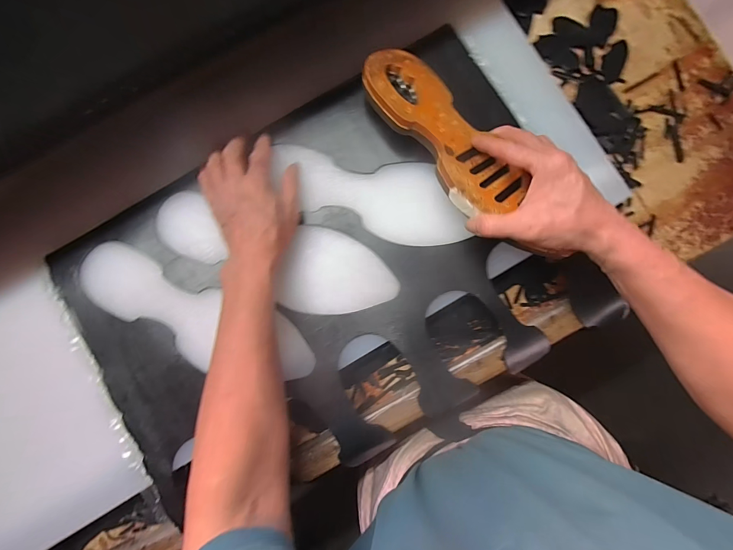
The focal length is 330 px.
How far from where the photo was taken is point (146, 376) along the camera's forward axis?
38.4cm

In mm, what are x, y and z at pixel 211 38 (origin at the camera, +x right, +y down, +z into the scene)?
(-216, -330, 463)

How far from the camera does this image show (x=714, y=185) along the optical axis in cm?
41.6

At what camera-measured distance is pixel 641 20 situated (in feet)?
1.41

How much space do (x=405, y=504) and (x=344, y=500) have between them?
262mm

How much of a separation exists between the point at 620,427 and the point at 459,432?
9.09 inches

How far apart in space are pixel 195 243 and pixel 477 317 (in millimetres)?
354

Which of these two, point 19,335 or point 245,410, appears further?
point 19,335

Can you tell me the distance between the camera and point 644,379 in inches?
16.75

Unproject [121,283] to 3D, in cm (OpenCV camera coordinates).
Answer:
(-29.0, 1.0, 39.3)

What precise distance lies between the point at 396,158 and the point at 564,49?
0.877ft

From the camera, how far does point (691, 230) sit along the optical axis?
0.42 metres

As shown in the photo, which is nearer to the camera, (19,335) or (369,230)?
(369,230)

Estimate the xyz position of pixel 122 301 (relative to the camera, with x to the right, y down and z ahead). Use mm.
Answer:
(-289, 31, 392)

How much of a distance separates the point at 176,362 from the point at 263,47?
0.44 metres

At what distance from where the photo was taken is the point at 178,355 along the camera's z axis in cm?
38.5

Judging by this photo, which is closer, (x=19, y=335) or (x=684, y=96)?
(x=684, y=96)

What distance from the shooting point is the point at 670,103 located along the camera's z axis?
423 mm

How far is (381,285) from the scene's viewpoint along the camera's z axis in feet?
1.28

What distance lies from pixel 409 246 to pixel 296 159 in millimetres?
170

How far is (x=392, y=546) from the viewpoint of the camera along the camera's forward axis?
10.04 inches

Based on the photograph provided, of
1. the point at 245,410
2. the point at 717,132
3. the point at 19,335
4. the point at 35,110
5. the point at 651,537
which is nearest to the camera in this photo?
the point at 651,537

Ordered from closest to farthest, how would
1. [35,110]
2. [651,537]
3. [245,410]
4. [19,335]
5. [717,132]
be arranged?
[651,537]
[245,410]
[35,110]
[717,132]
[19,335]
